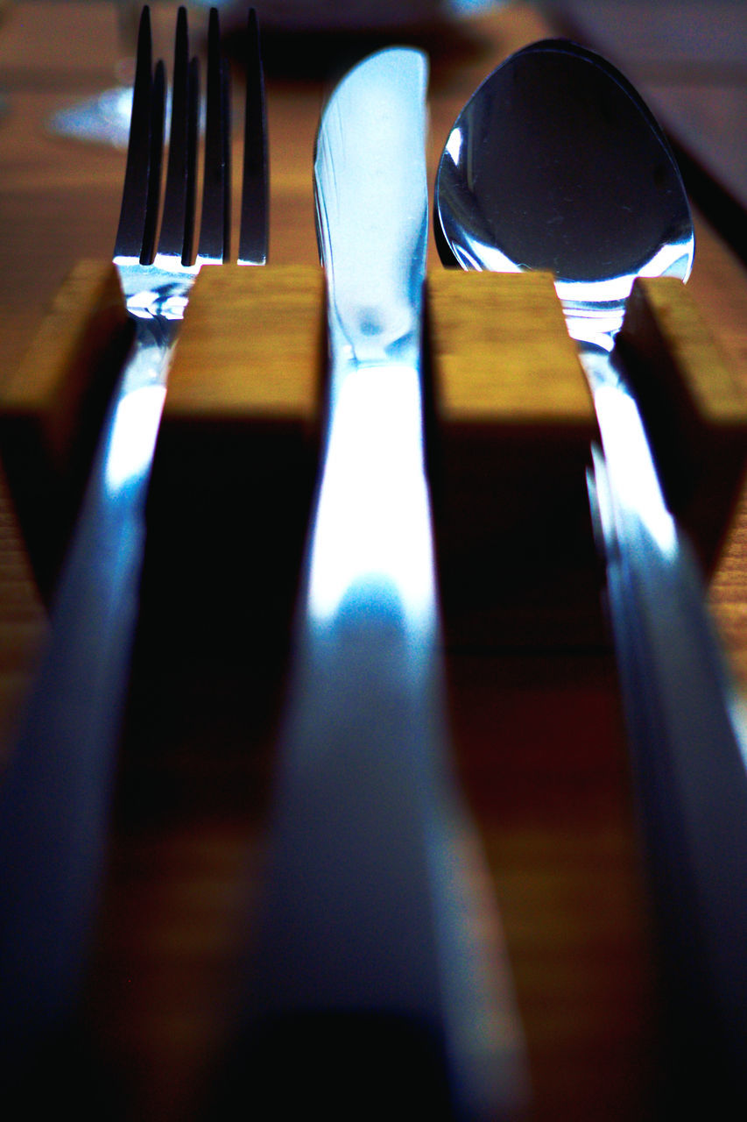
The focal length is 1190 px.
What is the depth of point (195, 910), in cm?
11.8
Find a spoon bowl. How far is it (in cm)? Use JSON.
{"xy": [563, 185], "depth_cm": 20.5}
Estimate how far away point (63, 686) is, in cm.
11.6
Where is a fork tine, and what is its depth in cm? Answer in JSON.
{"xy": [255, 159], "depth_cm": 20.9}
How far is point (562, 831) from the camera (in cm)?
12.3
